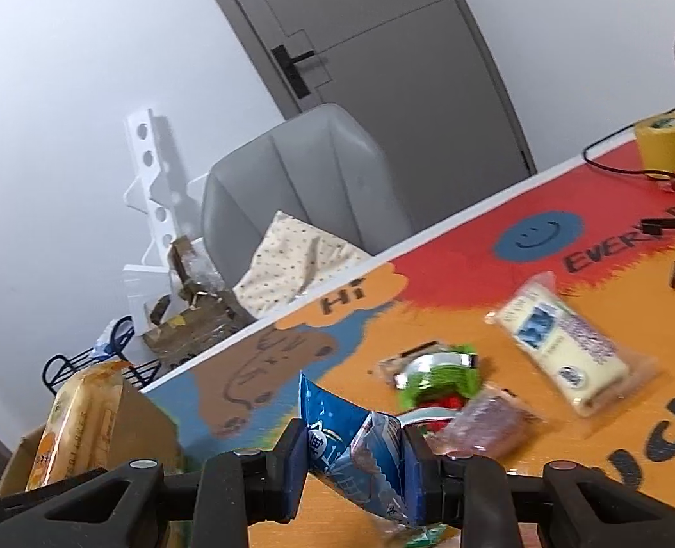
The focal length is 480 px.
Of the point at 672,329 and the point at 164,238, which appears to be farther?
the point at 164,238

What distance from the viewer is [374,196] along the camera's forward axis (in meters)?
1.030

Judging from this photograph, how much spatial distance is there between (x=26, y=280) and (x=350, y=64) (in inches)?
72.37

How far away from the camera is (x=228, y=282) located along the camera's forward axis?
1115 mm

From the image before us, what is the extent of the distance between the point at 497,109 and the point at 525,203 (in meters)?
1.598

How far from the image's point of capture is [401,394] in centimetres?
33.5

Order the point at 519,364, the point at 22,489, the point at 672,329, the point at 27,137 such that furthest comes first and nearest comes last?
the point at 27,137
the point at 22,489
the point at 519,364
the point at 672,329

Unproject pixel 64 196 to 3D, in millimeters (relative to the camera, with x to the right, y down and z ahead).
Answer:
(-1244, -375, 1919)

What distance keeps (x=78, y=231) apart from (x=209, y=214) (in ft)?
4.098

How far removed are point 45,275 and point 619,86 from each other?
2443 mm

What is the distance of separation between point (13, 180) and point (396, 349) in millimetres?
2212

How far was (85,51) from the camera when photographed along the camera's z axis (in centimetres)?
168.8

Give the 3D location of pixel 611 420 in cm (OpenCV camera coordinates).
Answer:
(15.8, 8.2, 23.5)

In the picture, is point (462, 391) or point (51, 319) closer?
point (462, 391)

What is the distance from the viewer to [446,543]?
21.3cm

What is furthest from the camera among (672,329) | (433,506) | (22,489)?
(22,489)

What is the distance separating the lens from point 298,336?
51.7 centimetres

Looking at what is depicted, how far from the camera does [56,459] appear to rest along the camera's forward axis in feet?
0.548

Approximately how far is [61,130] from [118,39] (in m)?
0.470

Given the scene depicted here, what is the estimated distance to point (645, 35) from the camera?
0.808 meters

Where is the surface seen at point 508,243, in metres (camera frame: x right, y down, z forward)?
(0.171, -0.033, 0.459)

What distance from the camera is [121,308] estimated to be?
84.35 inches
